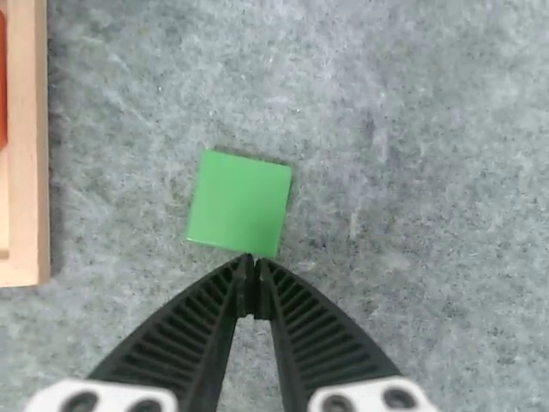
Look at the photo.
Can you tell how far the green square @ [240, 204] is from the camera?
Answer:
Looks like 5.9 inches.
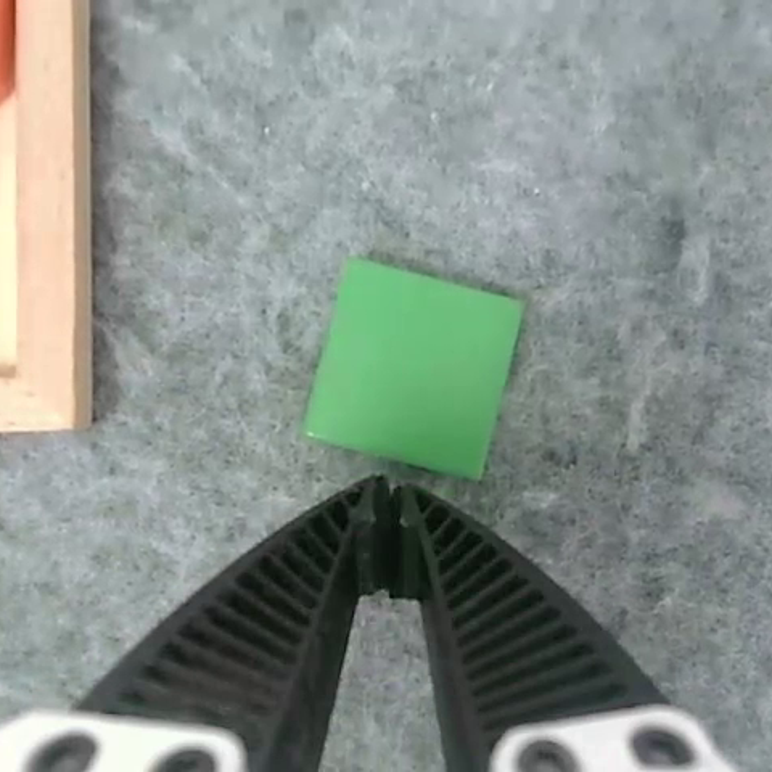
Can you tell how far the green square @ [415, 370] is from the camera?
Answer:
Looks like 5.5 inches.
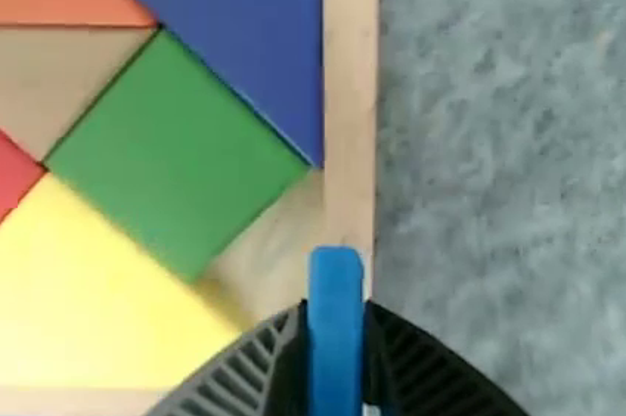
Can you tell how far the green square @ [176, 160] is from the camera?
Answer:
Looks like 4.9 inches.
